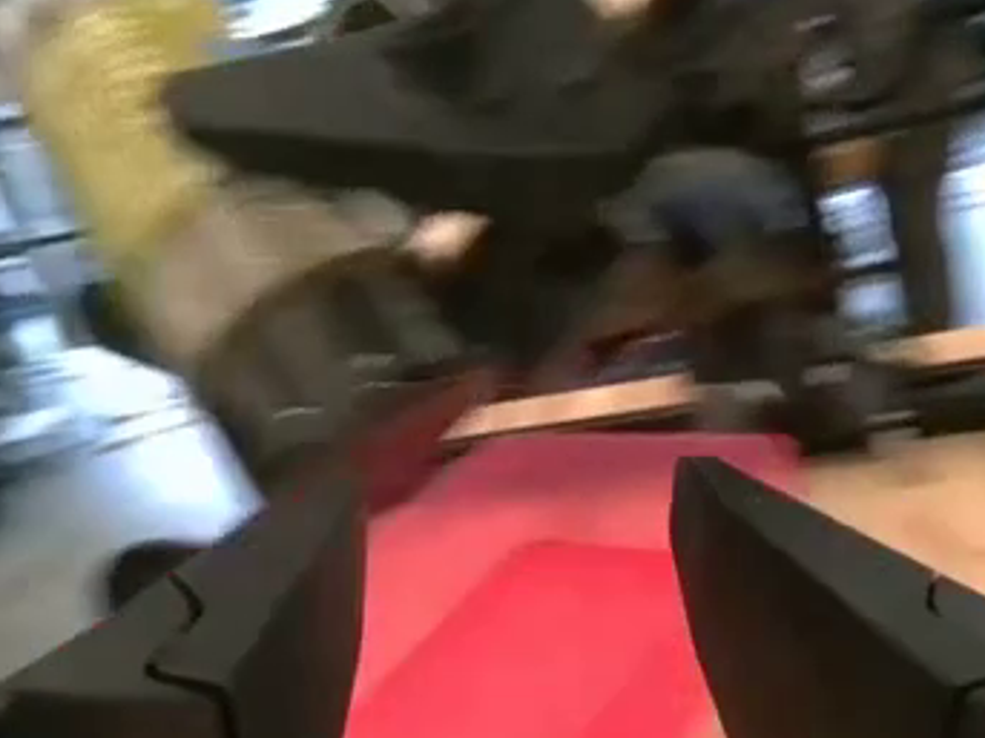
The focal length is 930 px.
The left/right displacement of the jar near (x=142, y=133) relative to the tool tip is two inches to the left.
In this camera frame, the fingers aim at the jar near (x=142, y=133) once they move up.
